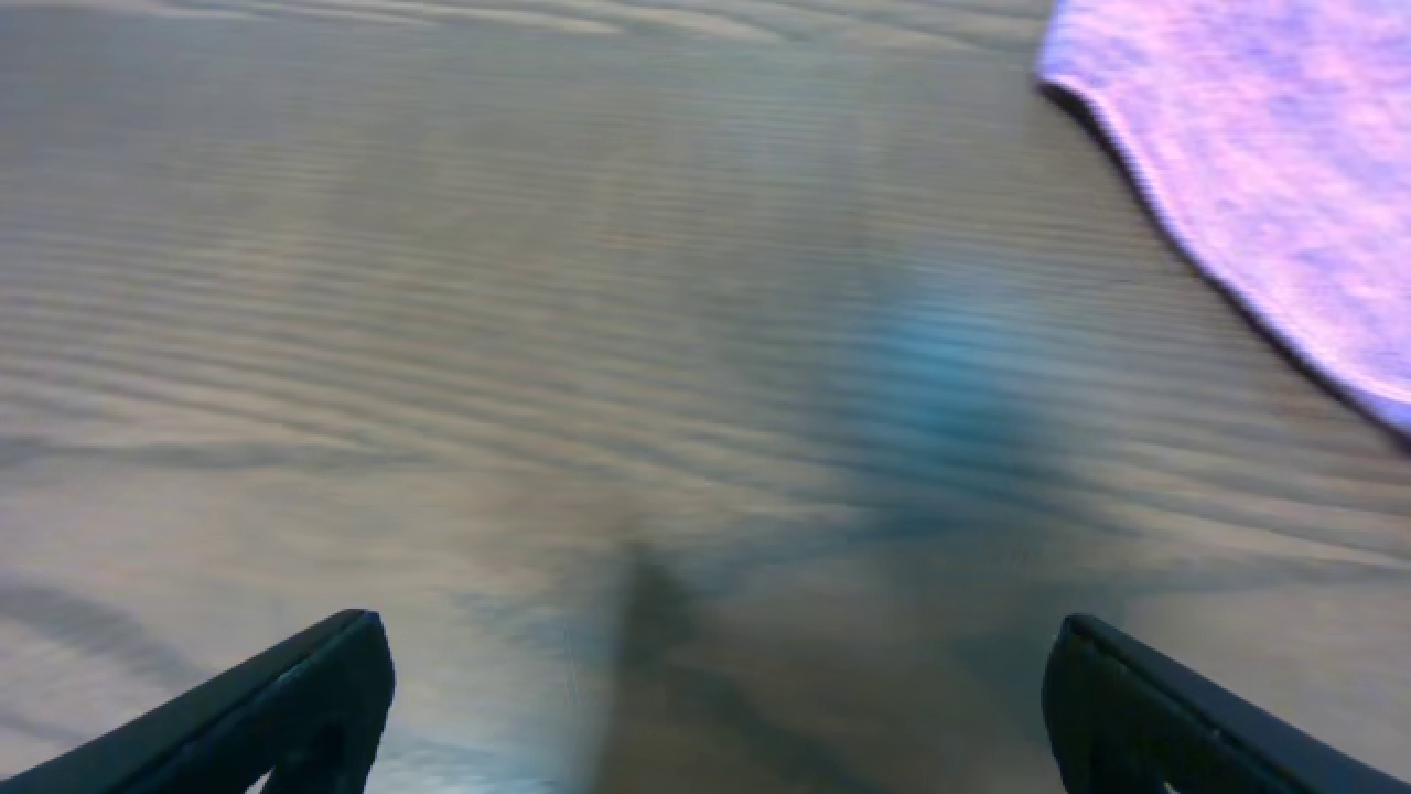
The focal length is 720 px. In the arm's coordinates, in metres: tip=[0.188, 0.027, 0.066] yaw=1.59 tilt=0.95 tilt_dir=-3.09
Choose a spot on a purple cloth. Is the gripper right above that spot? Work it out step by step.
Purple cloth: at (1242, 91)
Spot straight below the gripper: (723, 704)
Offset right in the picture ≈ 0.179 m
Offset up in the picture ≈ 0.193 m
Picture right, in the arm's axes = (cos(yaw), sin(yaw)) = (cos(1.59), sin(1.59)) = (-0.019, 1.000)
Picture up, in the arm's axes = (-sin(yaw), cos(yaw)) = (-1.000, -0.019)
Move = offset right * picture right + offset up * picture up = 0.179 * (-0.019, 1.000) + 0.193 * (-1.000, -0.019) = (-0.196, 0.175) m
Goal = tip + move = (0.188, 0.027) + (-0.196, 0.175) = (-0.008, 0.202) m
Length of the move = sqrt((-0.196)^2 + 0.175^2) = 0.263 m
Lined up (within 0.02 m)? 0.263 >= 0.02, so no
